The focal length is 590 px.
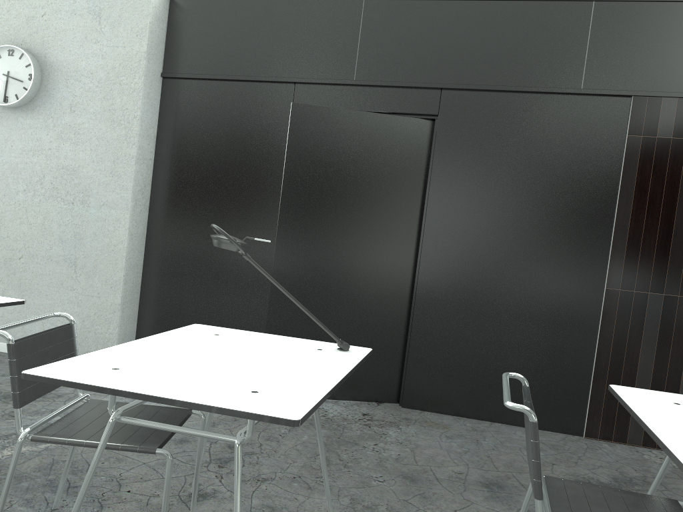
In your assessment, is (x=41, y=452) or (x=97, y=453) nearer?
(x=97, y=453)

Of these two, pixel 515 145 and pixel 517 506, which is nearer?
pixel 517 506

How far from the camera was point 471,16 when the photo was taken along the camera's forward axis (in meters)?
3.58

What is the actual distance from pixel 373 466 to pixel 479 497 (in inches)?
19.5

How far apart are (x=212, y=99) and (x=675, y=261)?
119 inches

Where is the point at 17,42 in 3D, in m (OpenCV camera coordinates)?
(-2.22, -1.47, 4.06)

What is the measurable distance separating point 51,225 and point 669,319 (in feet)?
12.8

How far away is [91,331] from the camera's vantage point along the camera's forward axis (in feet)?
12.9

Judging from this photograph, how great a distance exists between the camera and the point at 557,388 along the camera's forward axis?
3495 mm

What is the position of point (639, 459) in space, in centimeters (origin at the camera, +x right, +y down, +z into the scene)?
(161, 110, 320)

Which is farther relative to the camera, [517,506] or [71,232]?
[71,232]

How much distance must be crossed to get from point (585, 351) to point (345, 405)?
1.45 metres

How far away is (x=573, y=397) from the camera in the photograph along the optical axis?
3.48m

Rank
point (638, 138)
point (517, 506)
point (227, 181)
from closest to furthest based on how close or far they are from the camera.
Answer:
point (517, 506) → point (638, 138) → point (227, 181)

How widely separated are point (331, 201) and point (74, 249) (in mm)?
1772

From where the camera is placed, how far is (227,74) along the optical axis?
12.9 feet

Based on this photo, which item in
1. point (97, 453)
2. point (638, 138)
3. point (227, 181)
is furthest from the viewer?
point (227, 181)

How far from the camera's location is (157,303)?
4.06 meters

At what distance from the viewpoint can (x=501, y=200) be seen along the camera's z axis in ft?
11.6

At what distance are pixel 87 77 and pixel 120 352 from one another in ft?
9.42

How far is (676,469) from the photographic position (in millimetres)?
3088

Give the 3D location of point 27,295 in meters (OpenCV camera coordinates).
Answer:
(-2.15, 0.27, 4.04)

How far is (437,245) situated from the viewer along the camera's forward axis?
362 cm
